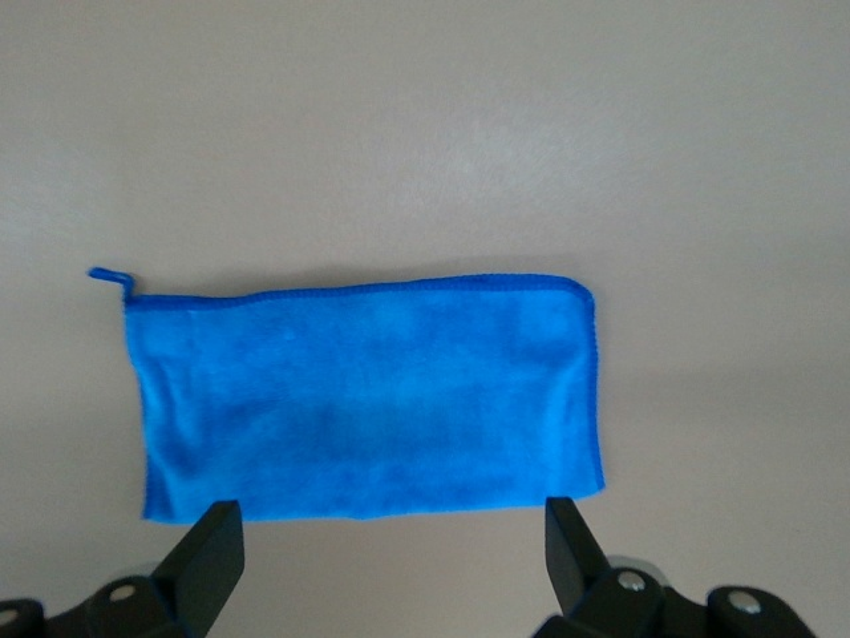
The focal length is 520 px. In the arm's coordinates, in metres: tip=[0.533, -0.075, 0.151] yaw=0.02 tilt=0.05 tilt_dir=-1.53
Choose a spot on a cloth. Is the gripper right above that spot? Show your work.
Cloth: at (429, 395)
Where the gripper would land: (407, 377)
Offset right in the picture: about 0.014 m
Offset up in the picture: about -0.012 m
Picture right, in the arm's axes = (cos(yaw), sin(yaw)) = (cos(0.02), sin(0.02)) = (1.000, 0.020)
Picture up, in the arm's axes = (-sin(yaw), cos(yaw)) = (-0.020, 1.000)
Move = offset right * picture right + offset up * picture up = 0.014 * (1.000, 0.020) + (-0.012) * (-0.020, 1.000) = (0.014, -0.012) m
Target = tip + move = (0.533, -0.075) + (0.014, -0.012) = (0.547, -0.087) m
Length of the move = sqrt(0.014^2 + (-0.012)^2) = 0.018 m
Lined up (within 0.02 m)? 0.018 < 0.02, so yes
